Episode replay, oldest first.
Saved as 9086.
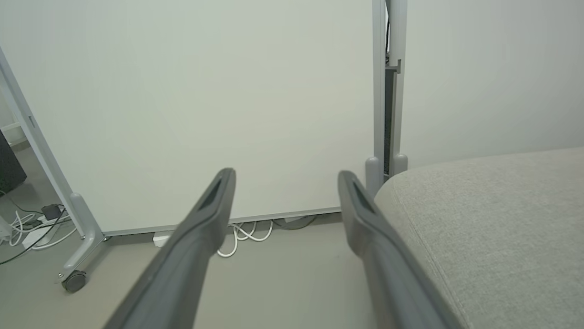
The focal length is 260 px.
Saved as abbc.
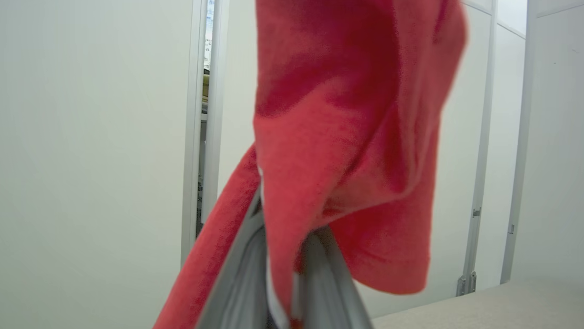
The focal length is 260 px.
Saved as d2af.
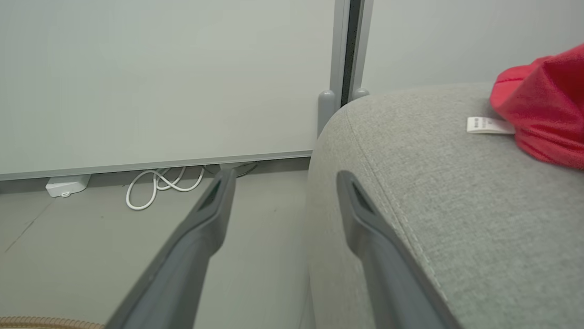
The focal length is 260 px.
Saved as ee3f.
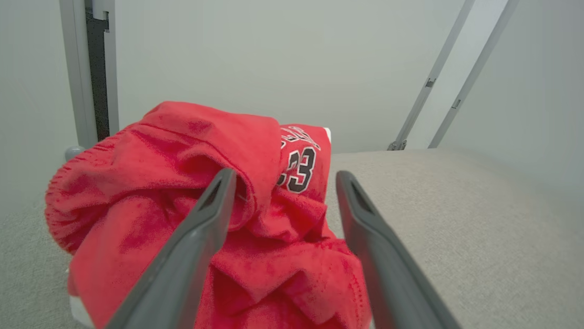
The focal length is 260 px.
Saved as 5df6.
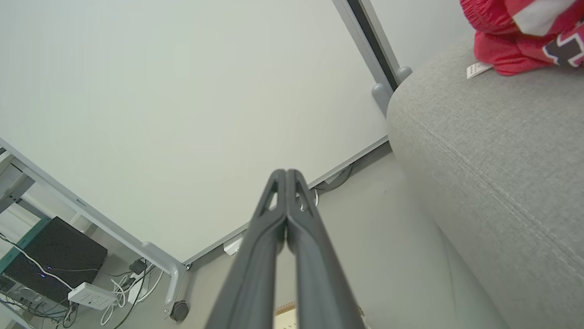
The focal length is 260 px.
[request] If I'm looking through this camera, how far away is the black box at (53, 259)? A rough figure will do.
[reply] about 1.60 metres
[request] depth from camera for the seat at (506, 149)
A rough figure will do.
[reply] about 0.23 metres
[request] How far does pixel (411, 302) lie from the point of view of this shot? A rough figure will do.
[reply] about 0.51 metres
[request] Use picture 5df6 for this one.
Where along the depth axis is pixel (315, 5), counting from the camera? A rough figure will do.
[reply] about 0.61 metres
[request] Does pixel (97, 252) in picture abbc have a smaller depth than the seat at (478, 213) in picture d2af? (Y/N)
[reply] N
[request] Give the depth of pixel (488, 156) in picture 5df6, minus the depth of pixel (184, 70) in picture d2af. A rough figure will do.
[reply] -0.29 metres
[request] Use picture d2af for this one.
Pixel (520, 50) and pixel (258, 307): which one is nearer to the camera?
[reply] pixel (258, 307)
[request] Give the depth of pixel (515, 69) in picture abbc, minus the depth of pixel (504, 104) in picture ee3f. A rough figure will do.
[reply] 0.13 metres
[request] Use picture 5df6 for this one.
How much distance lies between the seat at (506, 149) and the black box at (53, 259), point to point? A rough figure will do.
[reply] about 2.31 metres
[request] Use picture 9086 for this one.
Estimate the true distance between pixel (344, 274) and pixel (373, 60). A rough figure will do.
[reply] about 0.56 metres
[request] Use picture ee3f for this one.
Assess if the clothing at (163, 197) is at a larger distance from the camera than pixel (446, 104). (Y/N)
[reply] N
